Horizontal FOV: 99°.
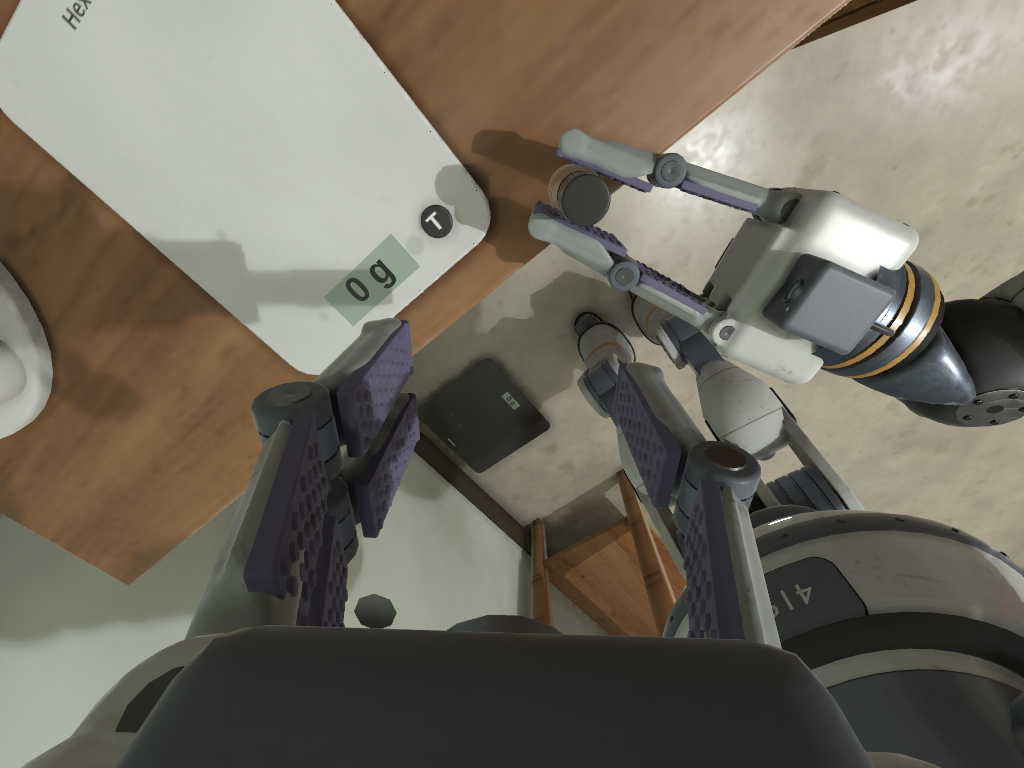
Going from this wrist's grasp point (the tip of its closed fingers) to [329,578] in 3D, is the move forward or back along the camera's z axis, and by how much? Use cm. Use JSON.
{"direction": "back", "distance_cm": 4.8}

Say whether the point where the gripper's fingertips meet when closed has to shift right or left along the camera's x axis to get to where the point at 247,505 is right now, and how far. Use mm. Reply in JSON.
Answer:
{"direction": "left", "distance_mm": 41}

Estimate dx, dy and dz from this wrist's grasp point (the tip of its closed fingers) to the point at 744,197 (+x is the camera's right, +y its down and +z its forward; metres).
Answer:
(0.107, -0.094, 0.070)

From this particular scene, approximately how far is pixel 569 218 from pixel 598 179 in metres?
0.018

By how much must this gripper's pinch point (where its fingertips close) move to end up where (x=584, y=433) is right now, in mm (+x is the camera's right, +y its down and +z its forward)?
(225, 147, 1229)

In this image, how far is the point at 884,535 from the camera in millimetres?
374

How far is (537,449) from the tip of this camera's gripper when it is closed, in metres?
1.279

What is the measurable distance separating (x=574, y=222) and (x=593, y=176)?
0.71 inches

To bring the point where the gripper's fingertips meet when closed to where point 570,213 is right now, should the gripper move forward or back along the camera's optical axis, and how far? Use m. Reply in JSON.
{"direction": "forward", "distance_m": 0.044}

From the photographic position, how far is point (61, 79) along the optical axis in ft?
0.721

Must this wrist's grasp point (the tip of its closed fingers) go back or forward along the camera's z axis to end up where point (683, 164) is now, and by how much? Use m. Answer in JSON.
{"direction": "forward", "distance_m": 0.065}

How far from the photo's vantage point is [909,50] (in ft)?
2.969

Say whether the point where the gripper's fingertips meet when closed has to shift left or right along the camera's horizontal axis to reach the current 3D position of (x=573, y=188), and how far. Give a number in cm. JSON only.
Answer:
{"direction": "right", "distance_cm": 2.4}

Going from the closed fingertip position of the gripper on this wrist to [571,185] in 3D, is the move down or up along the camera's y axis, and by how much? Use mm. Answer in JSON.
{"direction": "up", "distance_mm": 86}

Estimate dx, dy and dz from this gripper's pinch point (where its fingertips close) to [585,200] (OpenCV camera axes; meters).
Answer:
(0.029, -0.081, 0.042)

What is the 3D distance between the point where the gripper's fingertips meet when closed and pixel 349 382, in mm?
51

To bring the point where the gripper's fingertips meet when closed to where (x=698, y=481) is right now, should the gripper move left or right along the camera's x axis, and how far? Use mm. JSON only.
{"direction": "right", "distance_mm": 39}

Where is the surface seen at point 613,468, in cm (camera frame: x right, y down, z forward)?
(33.0, 27.5, 142.2)

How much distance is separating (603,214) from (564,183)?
22 mm

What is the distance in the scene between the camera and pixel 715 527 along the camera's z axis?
0.079m
